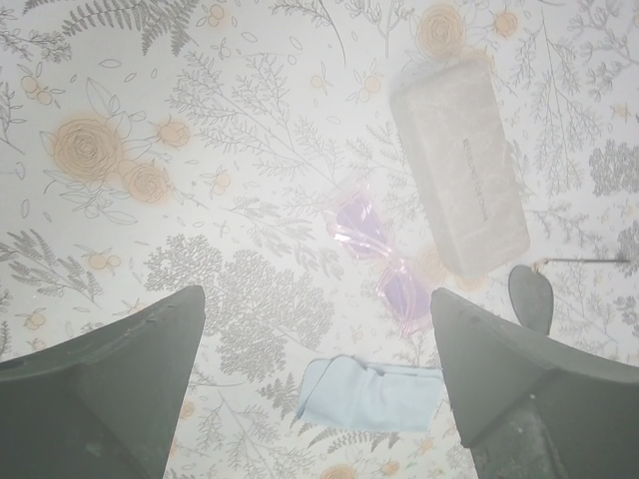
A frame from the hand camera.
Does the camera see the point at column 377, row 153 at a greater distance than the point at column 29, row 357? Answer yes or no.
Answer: yes
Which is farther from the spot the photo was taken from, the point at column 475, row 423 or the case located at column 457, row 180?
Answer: the case located at column 457, row 180
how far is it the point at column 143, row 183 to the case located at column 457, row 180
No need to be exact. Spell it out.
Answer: twenty-three centimetres
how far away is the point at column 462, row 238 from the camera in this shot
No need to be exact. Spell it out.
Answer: thirty centimetres
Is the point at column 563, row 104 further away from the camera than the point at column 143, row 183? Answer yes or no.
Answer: yes
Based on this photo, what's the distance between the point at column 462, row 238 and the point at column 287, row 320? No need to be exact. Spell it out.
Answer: sixteen centimetres
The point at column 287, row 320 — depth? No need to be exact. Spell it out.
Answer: thirty-two centimetres
